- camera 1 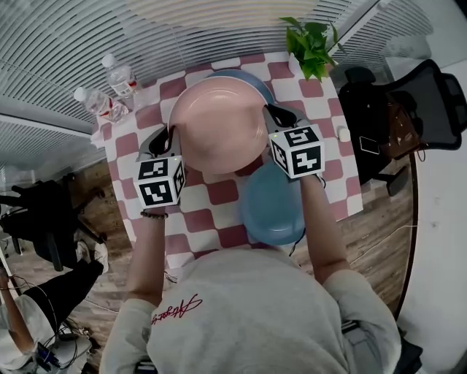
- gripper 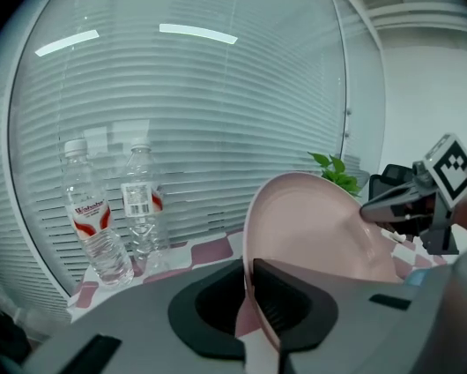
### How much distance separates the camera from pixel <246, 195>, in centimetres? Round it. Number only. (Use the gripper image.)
37

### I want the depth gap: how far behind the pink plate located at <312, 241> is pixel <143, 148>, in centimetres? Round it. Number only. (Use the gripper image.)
5

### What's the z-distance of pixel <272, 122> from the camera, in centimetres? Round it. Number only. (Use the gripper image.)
34

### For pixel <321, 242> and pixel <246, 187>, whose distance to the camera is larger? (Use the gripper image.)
pixel <246, 187>

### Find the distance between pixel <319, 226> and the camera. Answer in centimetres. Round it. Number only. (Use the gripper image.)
15

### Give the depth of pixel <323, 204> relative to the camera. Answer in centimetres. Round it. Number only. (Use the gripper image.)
18

